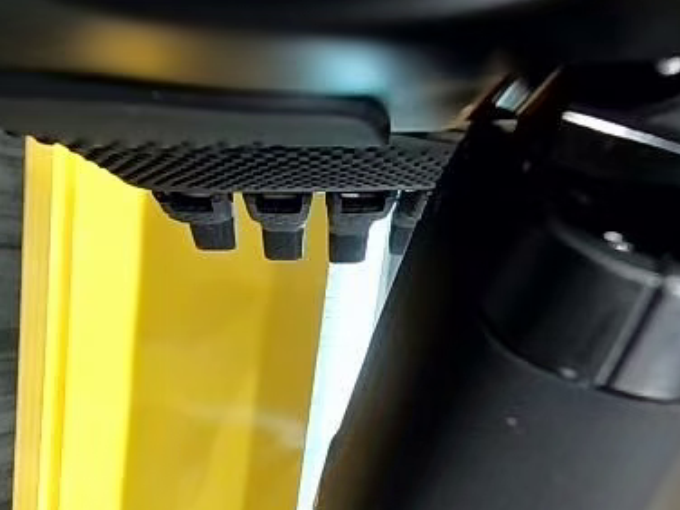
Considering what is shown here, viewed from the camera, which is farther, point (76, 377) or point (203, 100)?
point (76, 377)

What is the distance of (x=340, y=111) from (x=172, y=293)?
581 millimetres

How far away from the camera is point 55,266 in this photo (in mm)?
485

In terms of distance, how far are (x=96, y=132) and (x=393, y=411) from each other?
0.05 m

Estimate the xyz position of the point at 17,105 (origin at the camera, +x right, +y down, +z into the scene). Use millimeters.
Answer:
(-35, -16, 60)

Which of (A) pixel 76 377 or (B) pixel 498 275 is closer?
(B) pixel 498 275

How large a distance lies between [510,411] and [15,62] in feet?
0.20

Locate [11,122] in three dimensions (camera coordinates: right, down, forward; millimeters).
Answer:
(-38, -15, 64)

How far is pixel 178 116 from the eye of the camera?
2.42 inches

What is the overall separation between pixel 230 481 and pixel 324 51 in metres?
0.79

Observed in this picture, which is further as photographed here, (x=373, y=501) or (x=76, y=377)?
(x=76, y=377)

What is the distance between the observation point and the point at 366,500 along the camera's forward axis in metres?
0.06

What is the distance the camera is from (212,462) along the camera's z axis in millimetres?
709

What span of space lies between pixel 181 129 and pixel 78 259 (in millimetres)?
498

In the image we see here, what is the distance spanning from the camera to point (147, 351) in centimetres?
59.0

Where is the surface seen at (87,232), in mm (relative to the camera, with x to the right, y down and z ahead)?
(-238, -20, 513)

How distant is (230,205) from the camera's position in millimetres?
159

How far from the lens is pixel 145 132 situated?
6.6 cm

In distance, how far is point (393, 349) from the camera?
64mm

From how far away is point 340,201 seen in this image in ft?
0.50

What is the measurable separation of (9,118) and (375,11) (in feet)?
0.14
